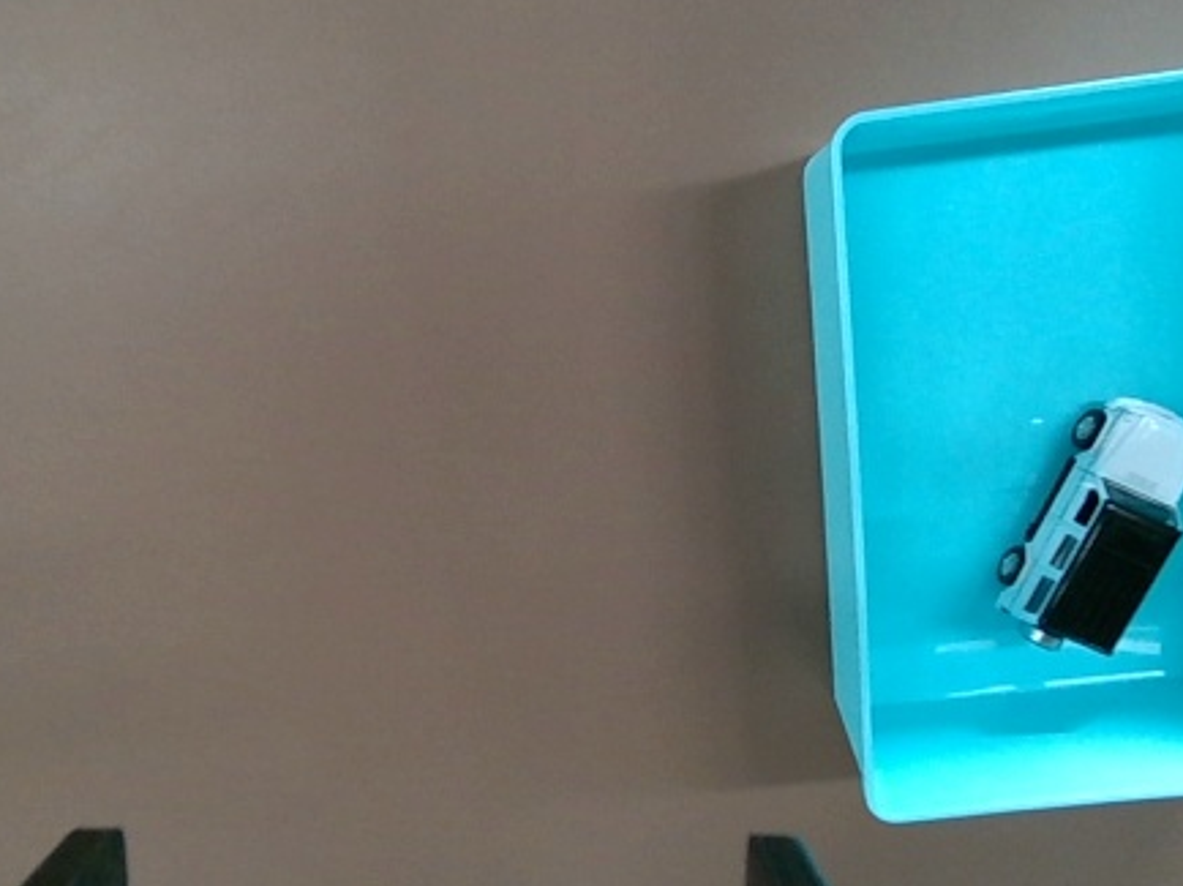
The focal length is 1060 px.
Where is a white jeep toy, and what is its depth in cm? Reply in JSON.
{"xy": [1094, 552], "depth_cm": 51.9}
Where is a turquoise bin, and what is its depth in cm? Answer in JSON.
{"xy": [1028, 254], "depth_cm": 53.1}
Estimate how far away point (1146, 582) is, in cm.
52.1
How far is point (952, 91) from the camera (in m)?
0.515
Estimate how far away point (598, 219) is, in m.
0.537
